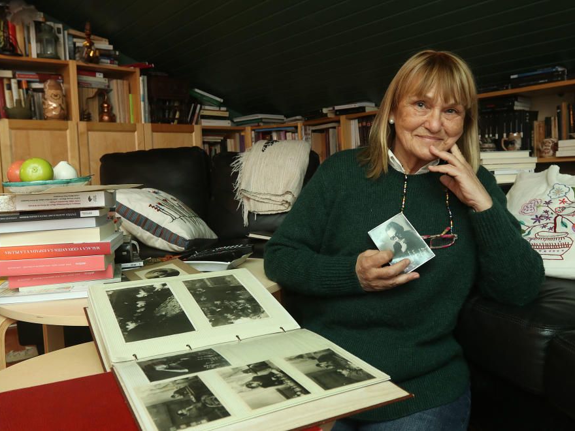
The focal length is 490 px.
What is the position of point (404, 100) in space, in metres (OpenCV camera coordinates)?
(0.25, -0.24, 1.05)

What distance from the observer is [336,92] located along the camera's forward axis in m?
3.54

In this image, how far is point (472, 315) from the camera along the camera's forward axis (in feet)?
3.79

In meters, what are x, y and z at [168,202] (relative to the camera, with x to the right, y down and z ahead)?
(-0.51, -0.06, 2.11)

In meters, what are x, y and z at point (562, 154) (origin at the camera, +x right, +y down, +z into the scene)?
(1.43, -0.32, 2.54)

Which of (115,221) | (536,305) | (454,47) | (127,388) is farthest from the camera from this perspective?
(454,47)

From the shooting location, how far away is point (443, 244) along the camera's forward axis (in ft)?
3.31

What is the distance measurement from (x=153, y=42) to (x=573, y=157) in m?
2.84

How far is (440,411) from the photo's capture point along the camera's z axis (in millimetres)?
879

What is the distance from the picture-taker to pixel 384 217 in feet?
3.36

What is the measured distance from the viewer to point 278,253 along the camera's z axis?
1045mm

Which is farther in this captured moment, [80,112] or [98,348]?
[80,112]

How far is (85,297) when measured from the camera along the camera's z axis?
3.31 ft

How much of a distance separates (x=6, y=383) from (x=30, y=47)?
312cm

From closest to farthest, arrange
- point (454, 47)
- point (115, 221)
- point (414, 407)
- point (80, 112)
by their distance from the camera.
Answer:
point (414, 407) < point (115, 221) < point (454, 47) < point (80, 112)

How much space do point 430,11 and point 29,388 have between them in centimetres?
246

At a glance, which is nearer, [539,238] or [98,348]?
[98,348]

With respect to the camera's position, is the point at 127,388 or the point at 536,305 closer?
the point at 127,388

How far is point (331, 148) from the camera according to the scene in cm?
376

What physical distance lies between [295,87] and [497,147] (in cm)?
154

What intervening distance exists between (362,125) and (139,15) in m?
1.68

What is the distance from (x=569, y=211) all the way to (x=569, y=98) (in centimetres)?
163

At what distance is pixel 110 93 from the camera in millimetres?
3565
